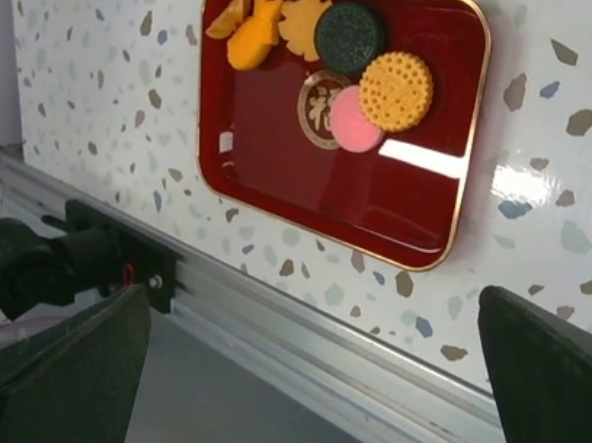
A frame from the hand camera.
[request] What forward distance along the tool axis separates the fingertips from the gold-patterned disc @ (x=319, y=108)?
A) 24.5 centimeters
B) 72.9 centimeters
C) 50.7 centimeters
D) 35.2 centimeters
[reply] A)
